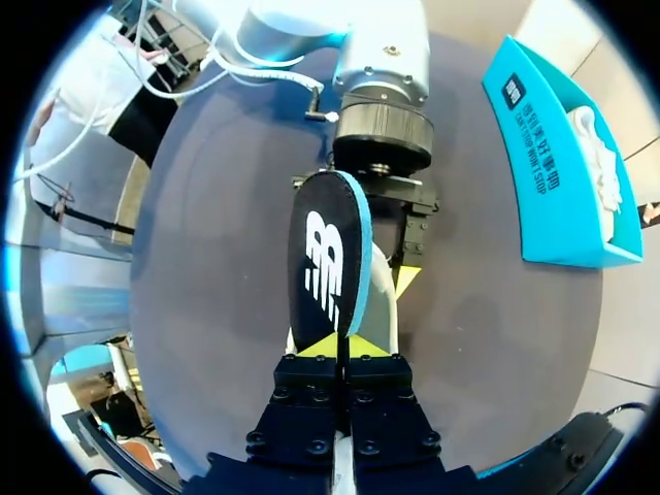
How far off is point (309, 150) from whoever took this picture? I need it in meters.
0.258 meters
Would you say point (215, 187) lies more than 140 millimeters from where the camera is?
Yes
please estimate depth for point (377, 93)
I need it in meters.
0.139 meters
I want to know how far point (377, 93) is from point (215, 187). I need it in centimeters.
24.6 centimeters
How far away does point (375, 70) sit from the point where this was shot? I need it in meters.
0.132 meters
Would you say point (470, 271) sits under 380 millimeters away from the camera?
Yes
